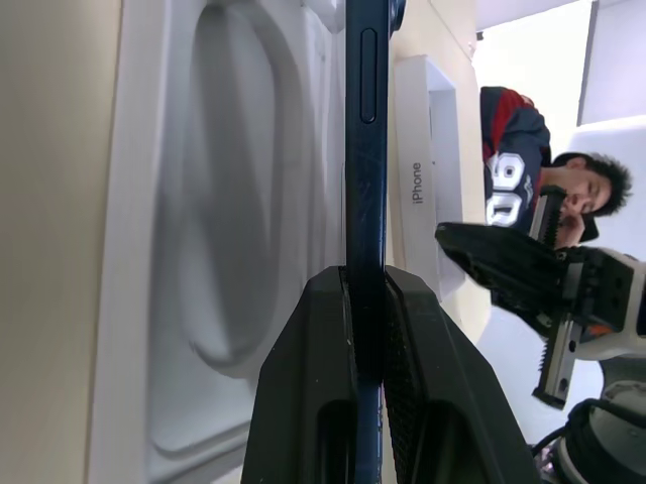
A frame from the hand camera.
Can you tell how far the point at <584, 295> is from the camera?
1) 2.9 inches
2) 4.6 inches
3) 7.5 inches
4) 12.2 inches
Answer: 3
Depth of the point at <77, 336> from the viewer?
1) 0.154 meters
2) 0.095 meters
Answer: 2
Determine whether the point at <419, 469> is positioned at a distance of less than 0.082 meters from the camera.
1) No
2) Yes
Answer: 2
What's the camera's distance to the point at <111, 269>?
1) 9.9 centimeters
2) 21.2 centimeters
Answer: 1
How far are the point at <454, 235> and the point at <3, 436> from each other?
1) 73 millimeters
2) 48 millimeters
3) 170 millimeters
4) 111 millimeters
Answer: 3
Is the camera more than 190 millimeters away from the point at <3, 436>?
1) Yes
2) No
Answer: 2
